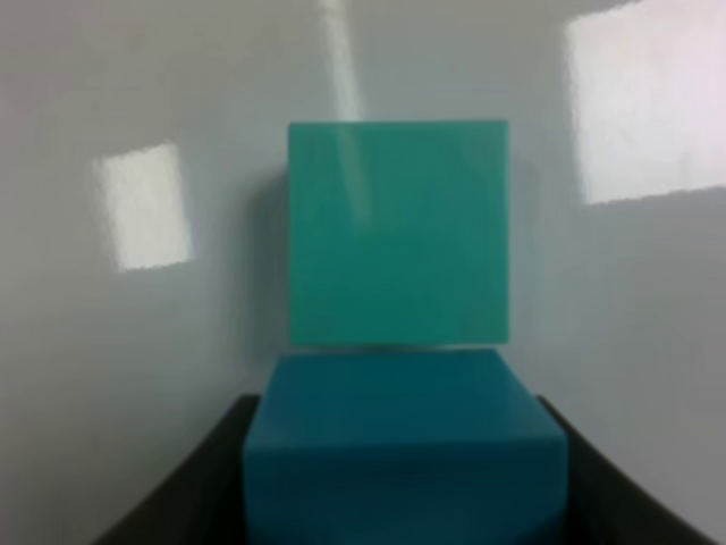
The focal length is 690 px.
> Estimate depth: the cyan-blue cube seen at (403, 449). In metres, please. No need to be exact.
0.11
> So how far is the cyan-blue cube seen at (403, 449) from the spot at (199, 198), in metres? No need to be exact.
0.11
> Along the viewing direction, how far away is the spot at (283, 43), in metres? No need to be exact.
0.19
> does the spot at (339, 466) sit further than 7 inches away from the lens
no
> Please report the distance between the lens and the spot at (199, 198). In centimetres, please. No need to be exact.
19
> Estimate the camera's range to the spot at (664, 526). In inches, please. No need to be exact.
4
